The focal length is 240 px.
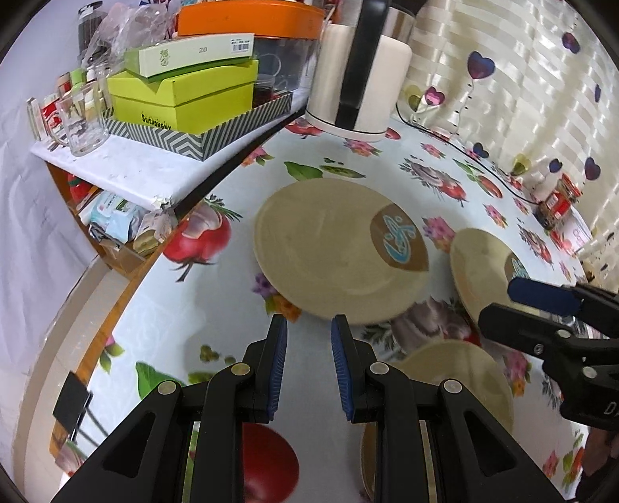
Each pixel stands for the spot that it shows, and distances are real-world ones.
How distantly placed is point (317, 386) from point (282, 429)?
0.037 m

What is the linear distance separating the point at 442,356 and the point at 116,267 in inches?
42.37

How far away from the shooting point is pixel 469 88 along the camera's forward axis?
1.111ft

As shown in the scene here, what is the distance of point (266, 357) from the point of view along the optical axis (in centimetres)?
8.4

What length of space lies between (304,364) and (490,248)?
0.819ft

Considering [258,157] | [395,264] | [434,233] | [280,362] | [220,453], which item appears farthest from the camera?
[258,157]

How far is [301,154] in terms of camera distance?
29.3 cm

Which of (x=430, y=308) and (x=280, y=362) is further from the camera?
(x=430, y=308)

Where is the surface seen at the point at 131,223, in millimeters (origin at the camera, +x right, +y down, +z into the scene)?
(-411, -70, 452)

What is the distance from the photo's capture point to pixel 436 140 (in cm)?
45.8

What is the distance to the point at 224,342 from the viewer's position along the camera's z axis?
148mm

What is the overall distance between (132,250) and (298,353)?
51.2 centimetres

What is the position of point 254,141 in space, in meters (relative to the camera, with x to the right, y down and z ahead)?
(-0.082, -0.167, 0.336)

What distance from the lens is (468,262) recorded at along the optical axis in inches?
8.52

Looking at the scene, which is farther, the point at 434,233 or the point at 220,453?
the point at 434,233

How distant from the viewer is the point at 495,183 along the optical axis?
0.405 meters

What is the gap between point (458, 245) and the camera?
0.219 m

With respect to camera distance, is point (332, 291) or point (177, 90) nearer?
point (332, 291)

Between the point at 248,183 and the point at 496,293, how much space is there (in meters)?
0.290

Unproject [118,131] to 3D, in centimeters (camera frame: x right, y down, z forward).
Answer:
(-32.2, -20.8, 28.2)

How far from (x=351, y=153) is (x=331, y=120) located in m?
0.068

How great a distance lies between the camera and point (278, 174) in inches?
10.24

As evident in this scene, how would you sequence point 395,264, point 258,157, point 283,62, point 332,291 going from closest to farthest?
point 332,291 → point 395,264 → point 258,157 → point 283,62
